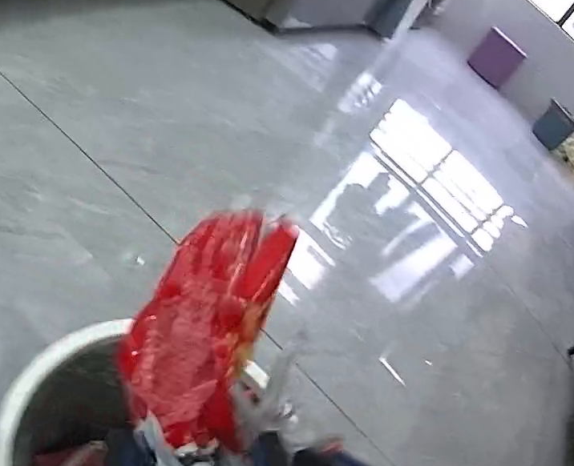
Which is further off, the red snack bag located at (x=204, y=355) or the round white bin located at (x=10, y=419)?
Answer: The round white bin.
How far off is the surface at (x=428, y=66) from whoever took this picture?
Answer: 2.55 m.
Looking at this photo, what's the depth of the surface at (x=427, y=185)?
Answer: 1.50 m.
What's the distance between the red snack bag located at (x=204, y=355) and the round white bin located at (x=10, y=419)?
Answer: 0.25 m.
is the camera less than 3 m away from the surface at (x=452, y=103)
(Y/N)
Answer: Y.
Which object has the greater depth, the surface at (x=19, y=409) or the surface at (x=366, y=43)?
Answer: The surface at (x=366, y=43).
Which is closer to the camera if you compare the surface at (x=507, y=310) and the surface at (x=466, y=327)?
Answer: The surface at (x=466, y=327).
